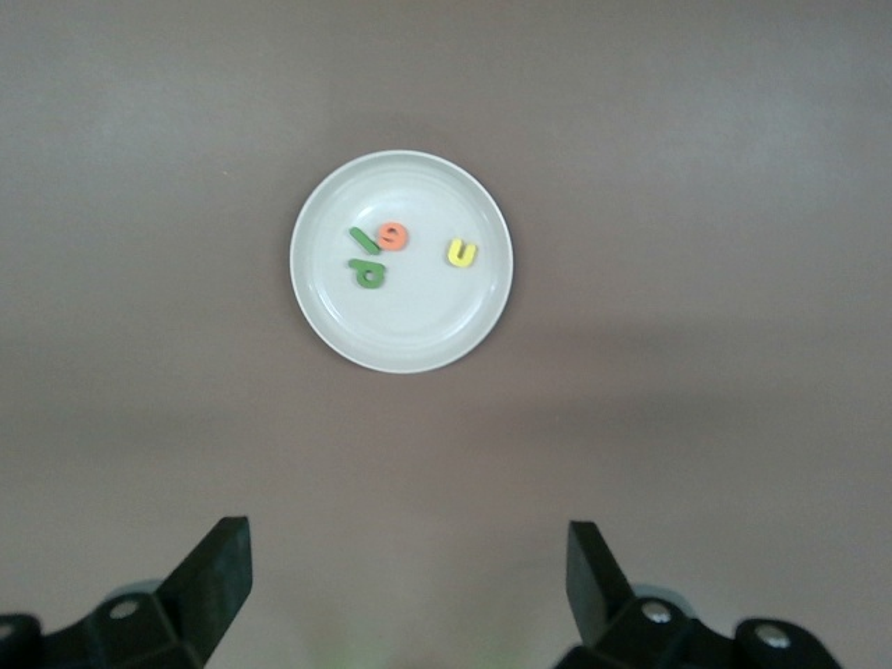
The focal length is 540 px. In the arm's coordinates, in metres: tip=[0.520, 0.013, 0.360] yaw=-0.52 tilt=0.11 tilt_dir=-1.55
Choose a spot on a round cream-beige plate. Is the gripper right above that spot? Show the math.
Round cream-beige plate: at (417, 314)
Where the gripper would land: (413, 320)
Offset right in the image ~ 0.004 m
Offset up in the image ~ 0.007 m
Image right, in the arm's axes = (cos(yaw), sin(yaw)) = (cos(-0.52), sin(-0.52)) = (0.868, -0.497)
Image up, in the arm's axes = (-sin(yaw), cos(yaw)) = (0.497, 0.868)
Move = offset right * image right + offset up * image up = 0.004 * (0.868, -0.497) + 0.007 * (0.497, 0.868) = (0.007, 0.004) m
New position = tip + move = (0.520, 0.013) + (0.007, 0.004) = (0.527, 0.017) m
Length of the move = sqrt(0.007**2 + 0.004**2) = 0.008 m
Lined up (within 0.02 m)? 0.008 < 0.02, so yes
